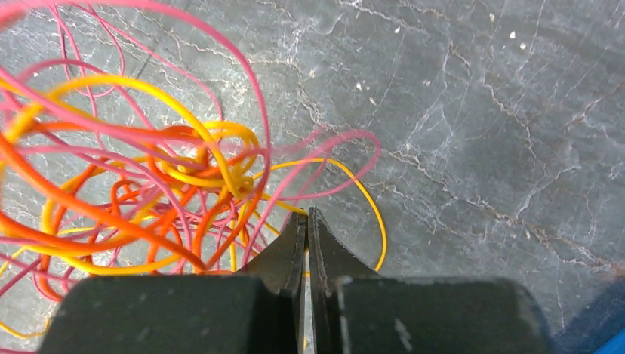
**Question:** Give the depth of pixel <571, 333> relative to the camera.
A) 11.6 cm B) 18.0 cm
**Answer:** B)

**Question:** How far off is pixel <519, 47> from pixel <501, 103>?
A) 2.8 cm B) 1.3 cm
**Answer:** A)

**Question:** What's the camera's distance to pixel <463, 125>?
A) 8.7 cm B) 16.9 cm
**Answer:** B)

